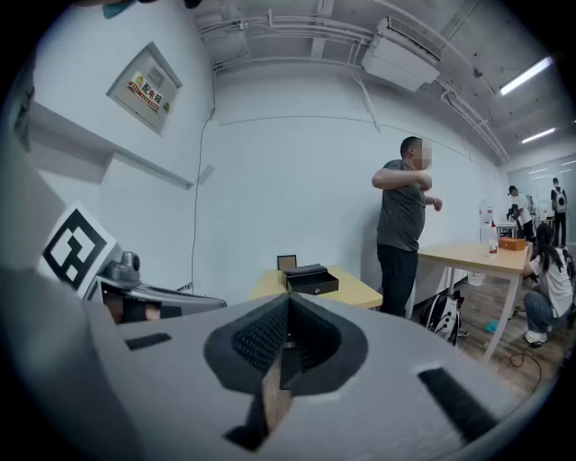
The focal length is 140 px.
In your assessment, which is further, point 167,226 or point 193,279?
point 193,279

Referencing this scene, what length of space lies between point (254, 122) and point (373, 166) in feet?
3.982

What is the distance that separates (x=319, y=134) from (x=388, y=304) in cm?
149.4

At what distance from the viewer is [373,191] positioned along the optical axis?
109.0cm

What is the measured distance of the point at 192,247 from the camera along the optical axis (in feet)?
3.307

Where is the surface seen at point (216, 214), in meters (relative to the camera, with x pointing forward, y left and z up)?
(1.075, 0.621, 0.108)

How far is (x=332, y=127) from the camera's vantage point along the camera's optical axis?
3.614 feet

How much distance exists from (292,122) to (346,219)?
1025 mm

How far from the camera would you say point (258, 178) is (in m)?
1.086

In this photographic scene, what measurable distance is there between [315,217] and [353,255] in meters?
0.456

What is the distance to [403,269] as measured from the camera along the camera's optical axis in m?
0.691

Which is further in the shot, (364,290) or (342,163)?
(342,163)

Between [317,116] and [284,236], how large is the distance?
3.934 feet

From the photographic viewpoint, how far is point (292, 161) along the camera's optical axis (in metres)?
1.091

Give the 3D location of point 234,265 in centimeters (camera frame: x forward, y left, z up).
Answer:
(106.4, 45.7, -31.5)

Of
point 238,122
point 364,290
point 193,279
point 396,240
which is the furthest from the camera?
point 238,122

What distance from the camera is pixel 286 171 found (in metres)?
1.089

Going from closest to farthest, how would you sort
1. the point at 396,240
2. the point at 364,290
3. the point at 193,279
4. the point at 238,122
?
the point at 364,290, the point at 396,240, the point at 193,279, the point at 238,122

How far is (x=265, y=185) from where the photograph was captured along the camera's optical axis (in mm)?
1086

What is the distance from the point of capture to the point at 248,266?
106.5cm

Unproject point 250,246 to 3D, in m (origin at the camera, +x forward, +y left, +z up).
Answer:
(1.072, 0.313, -0.153)

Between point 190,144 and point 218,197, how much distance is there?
50.8 centimetres

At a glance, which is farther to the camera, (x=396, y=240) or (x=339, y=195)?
(x=339, y=195)
